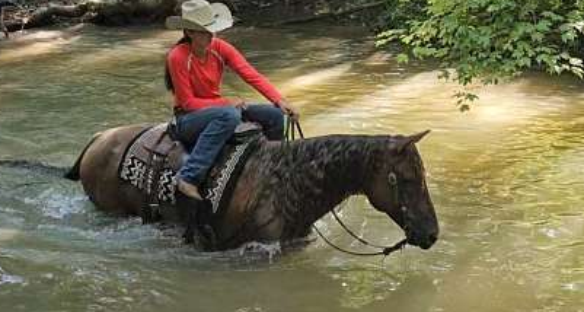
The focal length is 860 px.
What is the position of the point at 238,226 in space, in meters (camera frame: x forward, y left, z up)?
(6.24, 0.39, -0.51)

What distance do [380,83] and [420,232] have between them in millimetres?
7630

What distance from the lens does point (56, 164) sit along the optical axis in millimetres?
8790

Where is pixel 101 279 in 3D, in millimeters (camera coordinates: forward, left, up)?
(5751, 1285, -828)

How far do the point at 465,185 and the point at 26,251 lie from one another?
406cm

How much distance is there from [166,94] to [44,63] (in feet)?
11.3

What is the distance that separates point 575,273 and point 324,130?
4.56 metres

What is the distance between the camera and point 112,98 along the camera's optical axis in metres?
11.8

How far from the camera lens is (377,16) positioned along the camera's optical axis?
18.1 meters

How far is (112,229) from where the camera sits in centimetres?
695

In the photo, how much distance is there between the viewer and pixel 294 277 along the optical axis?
232 inches

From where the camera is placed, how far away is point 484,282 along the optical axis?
582 cm

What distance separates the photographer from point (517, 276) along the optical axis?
5916 mm

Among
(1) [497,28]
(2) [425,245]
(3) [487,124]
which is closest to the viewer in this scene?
(2) [425,245]

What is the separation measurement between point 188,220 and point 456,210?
7.90ft

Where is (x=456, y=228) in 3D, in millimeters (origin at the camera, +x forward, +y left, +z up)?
(6966, -1331, -583)

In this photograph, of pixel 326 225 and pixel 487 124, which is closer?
pixel 326 225

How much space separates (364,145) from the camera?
227 inches

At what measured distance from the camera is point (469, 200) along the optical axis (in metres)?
7.68

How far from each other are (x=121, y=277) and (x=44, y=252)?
2.66 feet

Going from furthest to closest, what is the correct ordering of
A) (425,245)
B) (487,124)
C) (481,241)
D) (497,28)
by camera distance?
(487,124) → (497,28) → (481,241) → (425,245)

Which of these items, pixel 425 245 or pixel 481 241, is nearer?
pixel 425 245
